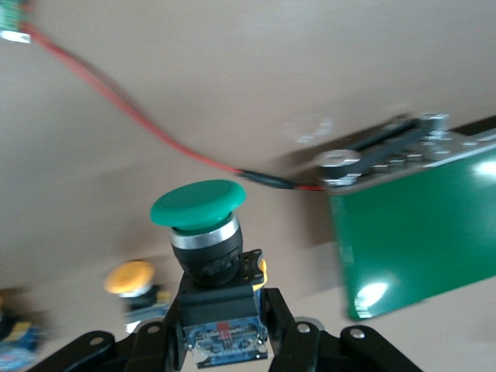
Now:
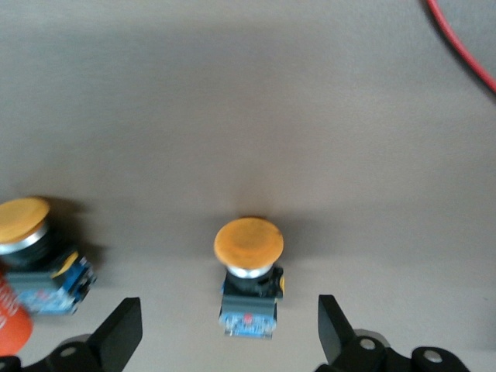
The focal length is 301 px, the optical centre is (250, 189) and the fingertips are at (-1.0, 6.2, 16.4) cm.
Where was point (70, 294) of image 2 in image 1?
[29, 350]
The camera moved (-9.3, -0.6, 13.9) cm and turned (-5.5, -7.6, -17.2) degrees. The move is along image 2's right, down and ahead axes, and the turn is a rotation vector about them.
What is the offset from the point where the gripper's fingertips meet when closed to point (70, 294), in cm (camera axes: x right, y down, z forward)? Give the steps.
Match in image 1: (29, 350)
Lens distortion: small
With the camera's turn undone = (29, 350) rotated by (5.5, 7.6, 17.2) degrees = (63, 246)
Shift in y = 246 - 294 = -48 px
Pixels from centre = 246 - 189 = 57 px
Depth = (focal length * move down - pixels from centre * move ahead) / shift = (301 * (-0.6) - 57 * 13.9) / (-48) = (-180.6 - 792.3) / (-48) = -972.9 / (-48) = 20.3 cm
Right of the camera: about -12.3 cm
Down from the camera: about 7.2 cm
Offset = (right, down, depth) - fingertips = (-12.3, 7.2, 20.3) - (-1.0, 6.2, 16.4) = (-11.3, 1.0, 3.9) cm
Would closing now pinch that exact spot? no
